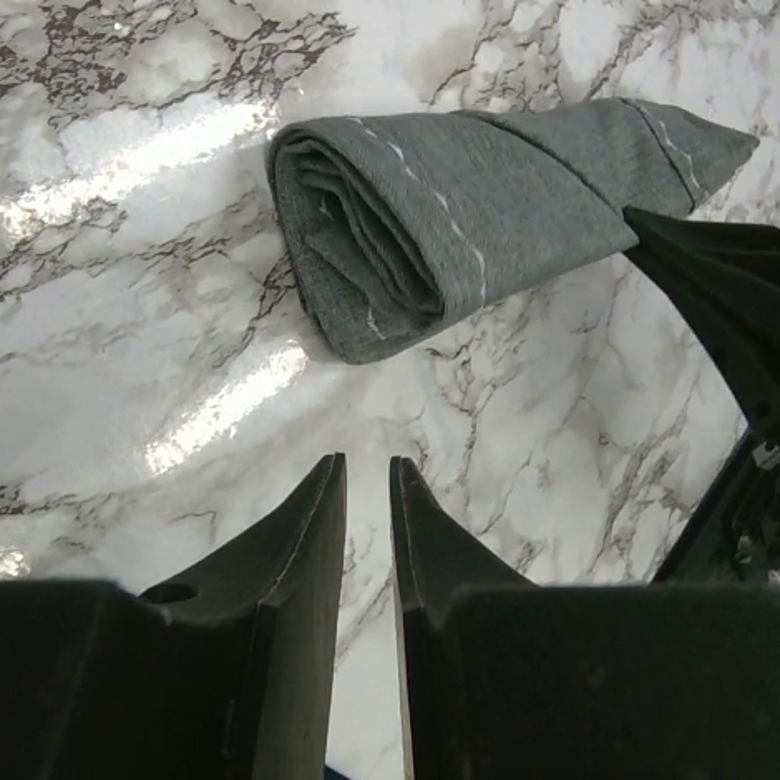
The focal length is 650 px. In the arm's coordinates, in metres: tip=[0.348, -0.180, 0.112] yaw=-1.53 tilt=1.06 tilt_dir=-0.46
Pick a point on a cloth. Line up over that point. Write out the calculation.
Cloth: at (420, 216)
Where the gripper would land: (193, 443)
Gap right in the image ≈ 0.063 m
Gap up in the image ≈ 0.078 m
Image right, in the arm's axes = (cos(yaw), sin(yaw)) = (cos(-1.53), sin(-1.53)) = (0.041, -0.999)
Image up, in the arm's axes = (-sin(yaw), cos(yaw)) = (0.999, 0.041)
Move = gap right × image right + gap up × image up = 0.063 × (0.041, -0.999) + 0.078 × (0.999, 0.041) = (0.081, -0.060) m
Target = tip + move = (0.348, -0.180) + (0.081, -0.060) = (0.429, -0.240) m
Distance to move = √(0.081² + (-0.060)²) = 0.101 m
Lined up to begin with (within 0.02 m)? 0.101 ≥ 0.02, so no
